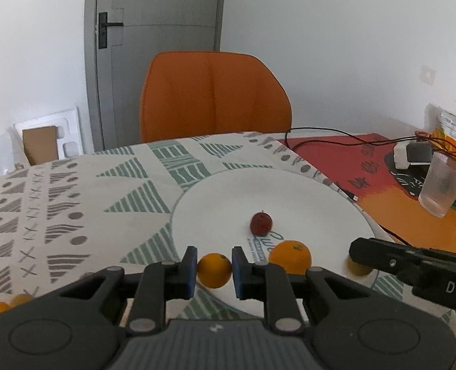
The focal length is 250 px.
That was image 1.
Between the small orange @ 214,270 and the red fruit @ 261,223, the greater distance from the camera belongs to the red fruit.
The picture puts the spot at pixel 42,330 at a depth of 4 centimetres.
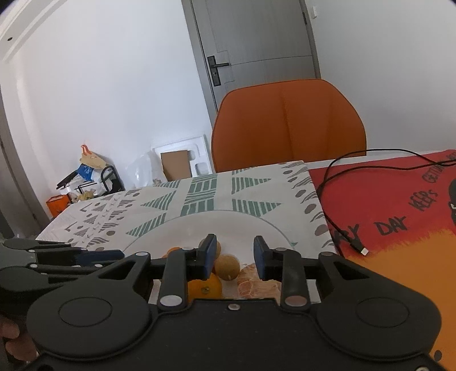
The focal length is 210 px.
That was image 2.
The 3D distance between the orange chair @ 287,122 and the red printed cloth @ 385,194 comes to 43 centimetres.
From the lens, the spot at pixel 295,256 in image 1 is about 20 centimetres away.
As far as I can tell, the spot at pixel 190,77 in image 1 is 65 centimetres from the camera.
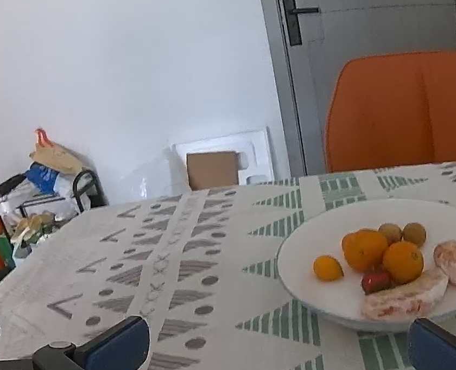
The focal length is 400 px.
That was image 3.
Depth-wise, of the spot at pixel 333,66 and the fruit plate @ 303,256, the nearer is the fruit plate @ 303,256.
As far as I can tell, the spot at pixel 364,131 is 78 centimetres from the camera.
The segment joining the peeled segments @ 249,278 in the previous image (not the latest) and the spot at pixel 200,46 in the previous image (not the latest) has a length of 157 centimetres.
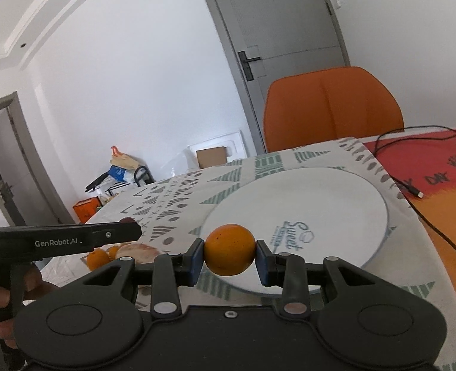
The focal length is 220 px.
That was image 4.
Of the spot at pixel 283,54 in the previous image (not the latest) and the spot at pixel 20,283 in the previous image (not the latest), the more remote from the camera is the spot at pixel 283,54 in the previous image (not the latest).
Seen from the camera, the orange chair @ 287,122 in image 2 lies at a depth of 64 centimetres.
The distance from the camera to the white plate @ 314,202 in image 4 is 27 centimetres.
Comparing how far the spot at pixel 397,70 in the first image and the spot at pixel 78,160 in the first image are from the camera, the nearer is the spot at pixel 78,160 in the first image.
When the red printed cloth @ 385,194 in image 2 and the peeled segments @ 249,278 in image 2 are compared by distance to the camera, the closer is the peeled segments.
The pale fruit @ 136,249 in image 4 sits 27 centimetres from the camera.
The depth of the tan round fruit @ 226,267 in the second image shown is 19 centimetres.
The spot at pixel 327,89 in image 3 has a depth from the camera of 171 centimetres.
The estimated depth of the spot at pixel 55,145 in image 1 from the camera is 126 centimetres.
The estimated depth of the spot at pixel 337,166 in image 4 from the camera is 34 centimetres.
